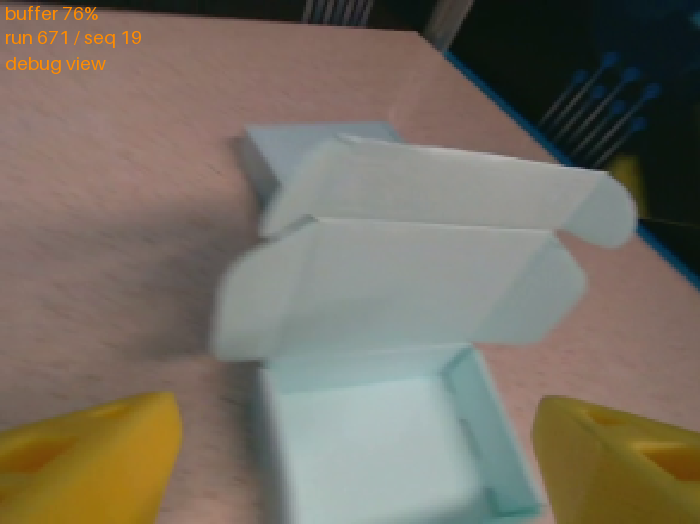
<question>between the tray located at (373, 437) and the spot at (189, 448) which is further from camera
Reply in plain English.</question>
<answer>The tray located at (373, 437) is deeper.</answer>
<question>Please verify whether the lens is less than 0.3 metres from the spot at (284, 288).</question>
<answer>Yes</answer>
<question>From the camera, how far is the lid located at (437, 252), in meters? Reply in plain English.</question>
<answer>The camera is 0.213 metres from the lid located at (437, 252).</answer>
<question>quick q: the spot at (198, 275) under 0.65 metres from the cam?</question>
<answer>Yes</answer>
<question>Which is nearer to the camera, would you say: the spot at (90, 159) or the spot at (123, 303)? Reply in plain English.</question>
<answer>The spot at (123, 303) is nearer.</answer>
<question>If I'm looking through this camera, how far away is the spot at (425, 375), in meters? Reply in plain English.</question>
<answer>The camera is 0.314 metres from the spot at (425, 375).</answer>
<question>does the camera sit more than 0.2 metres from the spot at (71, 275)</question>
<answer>Yes</answer>
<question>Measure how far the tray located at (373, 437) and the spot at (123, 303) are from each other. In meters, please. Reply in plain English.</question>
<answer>I get 0.181 metres.</answer>
